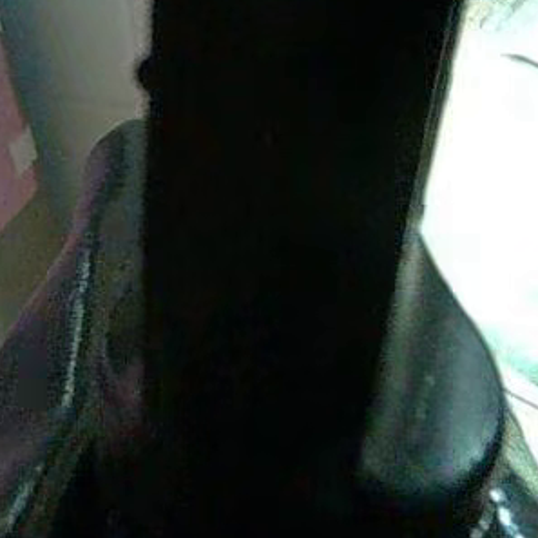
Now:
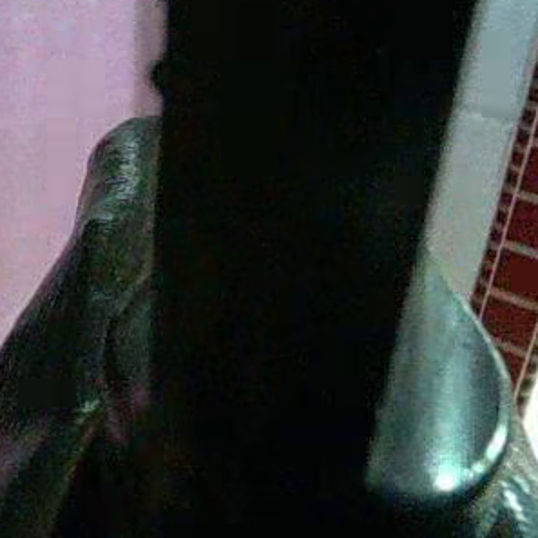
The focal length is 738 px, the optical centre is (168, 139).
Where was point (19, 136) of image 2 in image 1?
out of view
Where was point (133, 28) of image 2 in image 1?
out of view
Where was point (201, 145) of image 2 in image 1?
moved
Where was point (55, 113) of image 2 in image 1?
out of view
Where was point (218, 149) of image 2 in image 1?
moved
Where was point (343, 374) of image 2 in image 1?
on the gripper
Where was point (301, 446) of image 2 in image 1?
on the gripper
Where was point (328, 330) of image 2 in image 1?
on the gripper
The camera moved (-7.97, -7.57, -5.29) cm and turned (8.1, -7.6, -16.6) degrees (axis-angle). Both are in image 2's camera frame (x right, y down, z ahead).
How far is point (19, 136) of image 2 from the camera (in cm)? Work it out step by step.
In image 1: out of view, so can't triangulate
Depth ≈ 50.8 cm
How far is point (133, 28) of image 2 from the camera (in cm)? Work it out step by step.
In image 1: out of view, so can't triangulate
Depth ≈ 59.4 cm
